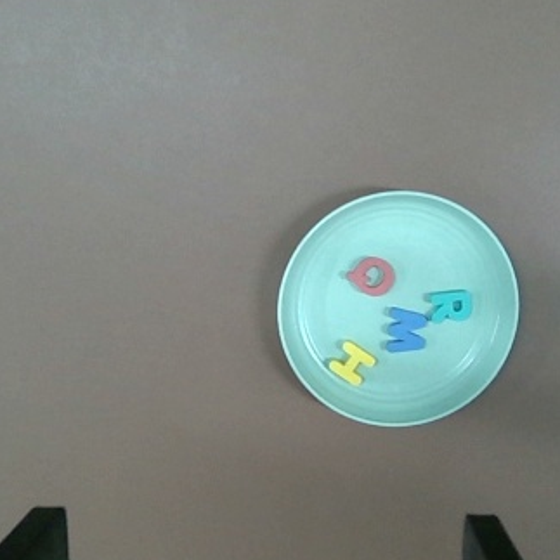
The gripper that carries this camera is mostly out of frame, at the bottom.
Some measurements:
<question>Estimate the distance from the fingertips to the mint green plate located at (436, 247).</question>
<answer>0.433m</answer>
